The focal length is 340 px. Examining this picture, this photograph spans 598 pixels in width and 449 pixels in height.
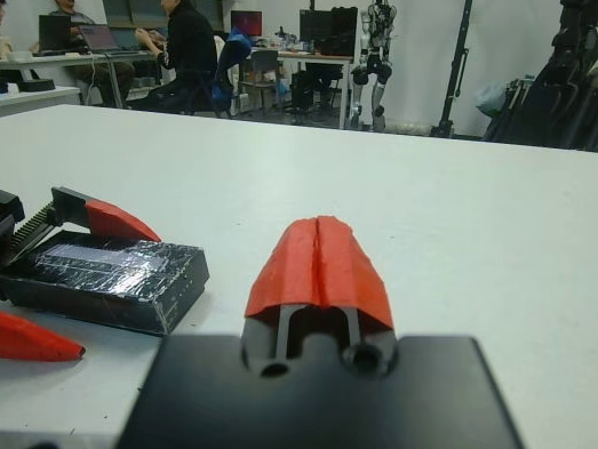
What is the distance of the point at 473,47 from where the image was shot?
9.686ft

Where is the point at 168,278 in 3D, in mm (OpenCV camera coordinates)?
(-78, 32, 205)

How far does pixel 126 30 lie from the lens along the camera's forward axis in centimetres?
363.2

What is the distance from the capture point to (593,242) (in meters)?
0.304

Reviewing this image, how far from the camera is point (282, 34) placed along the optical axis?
13.429 feet

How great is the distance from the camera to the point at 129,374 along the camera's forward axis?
175 millimetres

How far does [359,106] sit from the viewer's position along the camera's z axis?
312.2cm

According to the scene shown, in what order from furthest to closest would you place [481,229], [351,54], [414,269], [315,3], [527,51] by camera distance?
[315,3]
[351,54]
[527,51]
[481,229]
[414,269]

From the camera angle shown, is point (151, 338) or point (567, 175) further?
point (567, 175)

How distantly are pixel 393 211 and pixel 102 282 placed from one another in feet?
0.881

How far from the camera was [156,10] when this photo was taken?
408.6 cm

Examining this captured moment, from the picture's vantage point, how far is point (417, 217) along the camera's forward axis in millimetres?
345

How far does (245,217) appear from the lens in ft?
1.116

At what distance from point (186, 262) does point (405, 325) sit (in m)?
0.144

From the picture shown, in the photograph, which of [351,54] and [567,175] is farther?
[351,54]

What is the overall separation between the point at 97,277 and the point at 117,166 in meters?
0.308

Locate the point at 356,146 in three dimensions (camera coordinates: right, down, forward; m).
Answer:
(0.095, -0.127, 0.572)

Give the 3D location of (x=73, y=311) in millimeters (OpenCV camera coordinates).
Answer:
(-136, 53, 208)

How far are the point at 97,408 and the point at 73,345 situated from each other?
0.143 feet

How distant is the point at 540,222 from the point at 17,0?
13.574 ft

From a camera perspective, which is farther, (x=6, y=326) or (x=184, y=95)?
(x=184, y=95)

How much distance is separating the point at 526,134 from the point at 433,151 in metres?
1.409

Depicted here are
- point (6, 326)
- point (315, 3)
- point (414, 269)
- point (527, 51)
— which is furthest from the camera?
point (315, 3)
